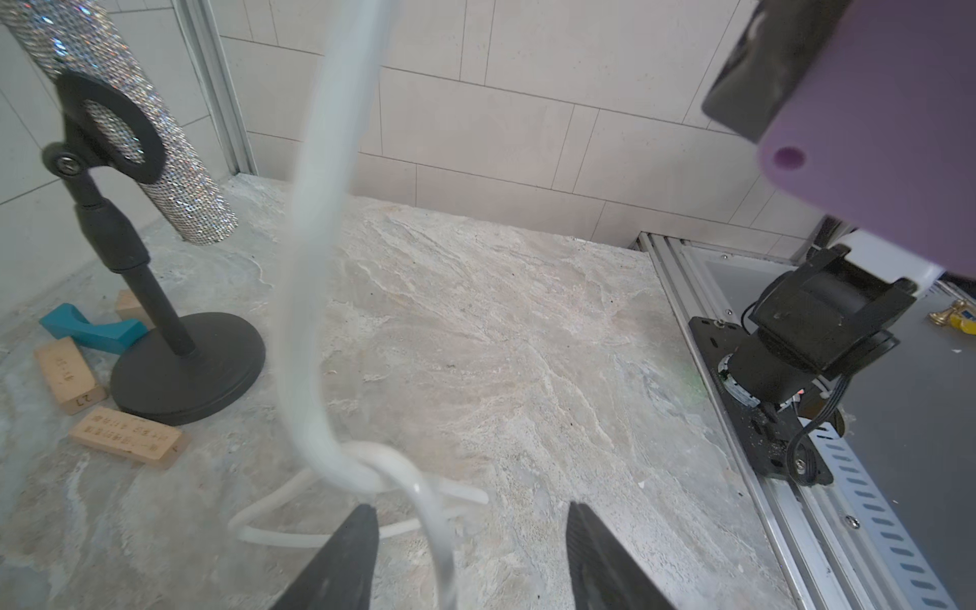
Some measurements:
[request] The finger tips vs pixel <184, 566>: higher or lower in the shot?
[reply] In the shot, the finger tips appear higher than pixel <184, 566>.
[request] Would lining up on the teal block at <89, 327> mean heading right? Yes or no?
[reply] no
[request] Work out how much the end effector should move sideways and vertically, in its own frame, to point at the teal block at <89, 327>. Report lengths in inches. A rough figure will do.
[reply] Move the gripper 13 in to the left and 2 in down.
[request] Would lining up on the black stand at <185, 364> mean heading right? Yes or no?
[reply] no
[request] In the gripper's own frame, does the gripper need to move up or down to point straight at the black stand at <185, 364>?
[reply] You'd move down.
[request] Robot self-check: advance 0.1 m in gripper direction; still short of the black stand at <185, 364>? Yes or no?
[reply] yes
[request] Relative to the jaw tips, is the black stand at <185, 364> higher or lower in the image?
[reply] In the image, the black stand at <185, 364> appears higher than the jaw tips.
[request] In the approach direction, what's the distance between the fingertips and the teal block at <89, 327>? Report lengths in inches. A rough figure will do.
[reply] Looks like 8 in.
